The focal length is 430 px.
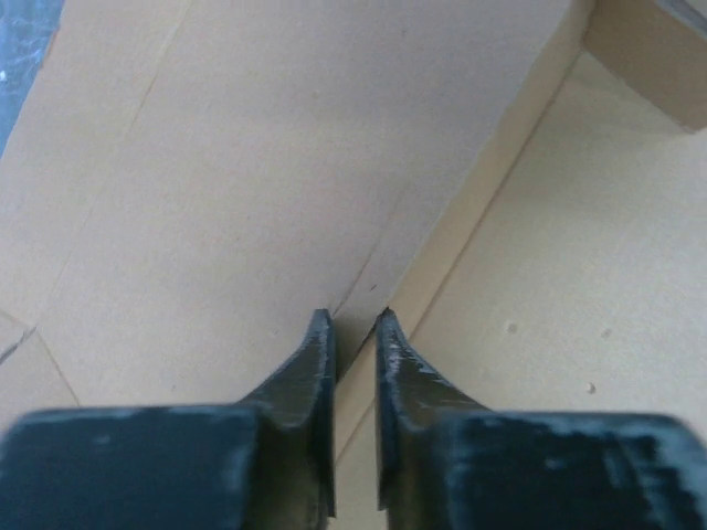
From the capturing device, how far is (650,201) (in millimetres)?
165

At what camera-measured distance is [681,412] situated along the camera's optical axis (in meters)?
0.162

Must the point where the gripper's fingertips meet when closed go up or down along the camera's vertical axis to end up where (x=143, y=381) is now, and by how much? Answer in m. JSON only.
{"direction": "down", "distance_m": 0.031}

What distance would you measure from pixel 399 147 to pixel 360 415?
0.114 meters

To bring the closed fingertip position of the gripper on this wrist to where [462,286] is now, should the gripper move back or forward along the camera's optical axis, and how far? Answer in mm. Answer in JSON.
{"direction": "forward", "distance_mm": 32}

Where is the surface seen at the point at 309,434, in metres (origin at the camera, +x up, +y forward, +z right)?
(-0.023, 0.057, -0.007)

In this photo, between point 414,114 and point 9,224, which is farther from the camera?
point 9,224

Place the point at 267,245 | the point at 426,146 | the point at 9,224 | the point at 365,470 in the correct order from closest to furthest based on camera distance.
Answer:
the point at 426,146 < the point at 267,245 < the point at 365,470 < the point at 9,224

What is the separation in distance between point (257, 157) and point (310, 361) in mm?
95

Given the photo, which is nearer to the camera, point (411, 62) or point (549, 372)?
point (411, 62)

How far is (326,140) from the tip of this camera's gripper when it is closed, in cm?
6.4

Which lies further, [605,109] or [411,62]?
[605,109]

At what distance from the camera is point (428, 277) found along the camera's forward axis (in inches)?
6.35

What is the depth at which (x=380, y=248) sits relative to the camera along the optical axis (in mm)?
138

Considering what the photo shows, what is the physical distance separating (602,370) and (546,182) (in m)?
0.078

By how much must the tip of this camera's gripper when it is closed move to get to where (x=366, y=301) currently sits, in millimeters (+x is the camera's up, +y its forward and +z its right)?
(7, -12, 4)

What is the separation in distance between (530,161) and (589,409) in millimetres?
102

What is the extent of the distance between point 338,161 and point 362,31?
0.156ft

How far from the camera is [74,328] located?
199mm

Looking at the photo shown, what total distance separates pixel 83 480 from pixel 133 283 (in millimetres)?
175

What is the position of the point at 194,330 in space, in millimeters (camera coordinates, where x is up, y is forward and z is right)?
(-27, 173, -66)

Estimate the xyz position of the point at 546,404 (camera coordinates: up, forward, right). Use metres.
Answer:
(-0.057, 0.173, 0.075)

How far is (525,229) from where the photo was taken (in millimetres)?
176

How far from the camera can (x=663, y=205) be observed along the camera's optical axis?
0.537 feet

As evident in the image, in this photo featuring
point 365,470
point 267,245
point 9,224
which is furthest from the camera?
point 9,224

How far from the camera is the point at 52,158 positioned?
0.208 m

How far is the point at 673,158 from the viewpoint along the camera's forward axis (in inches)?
6.41
